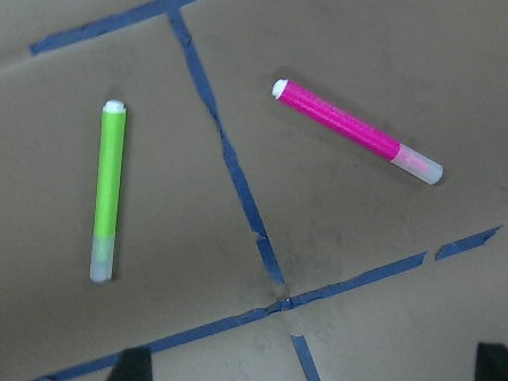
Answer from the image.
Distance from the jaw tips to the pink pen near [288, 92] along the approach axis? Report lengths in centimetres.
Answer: 21.0
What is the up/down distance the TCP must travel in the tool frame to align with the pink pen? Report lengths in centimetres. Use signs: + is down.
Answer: -9.1
